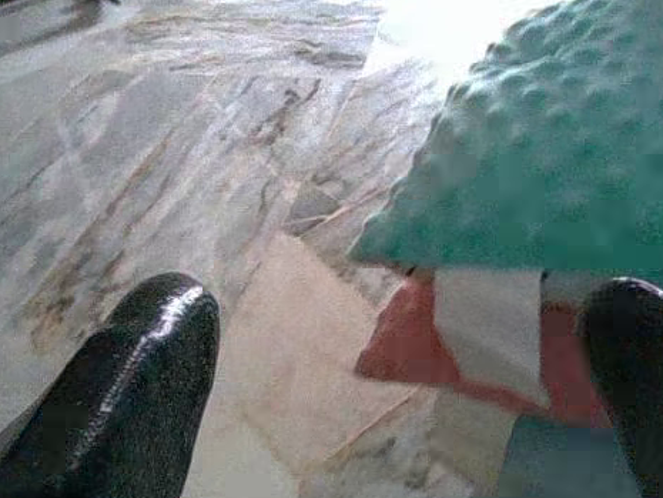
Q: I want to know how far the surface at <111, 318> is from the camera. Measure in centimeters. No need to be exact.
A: 8 cm.
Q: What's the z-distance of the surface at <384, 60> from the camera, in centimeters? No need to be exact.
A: 129 cm.
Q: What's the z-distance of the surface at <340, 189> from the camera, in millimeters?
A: 981 mm.
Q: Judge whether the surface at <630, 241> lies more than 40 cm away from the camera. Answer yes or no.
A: No.
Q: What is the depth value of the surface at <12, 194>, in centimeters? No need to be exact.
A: 108 cm.
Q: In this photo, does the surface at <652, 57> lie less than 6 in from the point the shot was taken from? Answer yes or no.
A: No.
